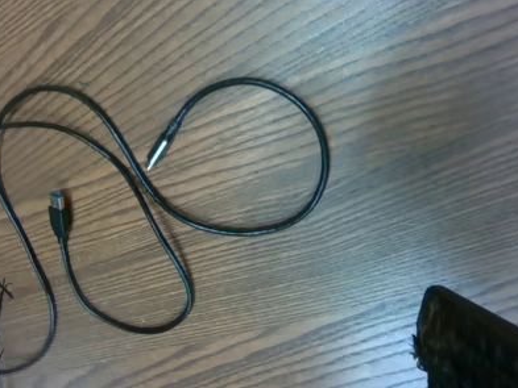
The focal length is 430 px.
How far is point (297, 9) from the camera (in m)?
0.268
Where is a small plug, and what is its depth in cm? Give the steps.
Pixel: (59, 209)
Edge pixels: (59, 192), (59, 240)
Size in the image = 240 − 192 = 48 px
True size ≈ 4.2 cm
Depth = focal length × true size / size in the image = 430 × 4.2 / 48 = 37.6 cm
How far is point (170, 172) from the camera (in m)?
0.324
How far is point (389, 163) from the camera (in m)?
0.267
